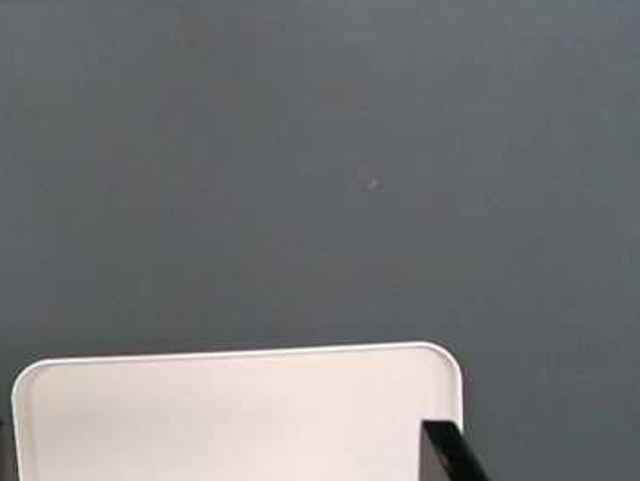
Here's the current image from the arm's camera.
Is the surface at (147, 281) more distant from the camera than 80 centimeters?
Nope
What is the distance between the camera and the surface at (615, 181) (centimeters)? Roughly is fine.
60 centimeters
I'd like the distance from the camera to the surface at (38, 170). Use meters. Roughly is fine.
0.55 meters
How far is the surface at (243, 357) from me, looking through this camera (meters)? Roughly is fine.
0.58 meters
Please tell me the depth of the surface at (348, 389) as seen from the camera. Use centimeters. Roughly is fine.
60 centimeters
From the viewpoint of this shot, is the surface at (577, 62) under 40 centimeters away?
Nope
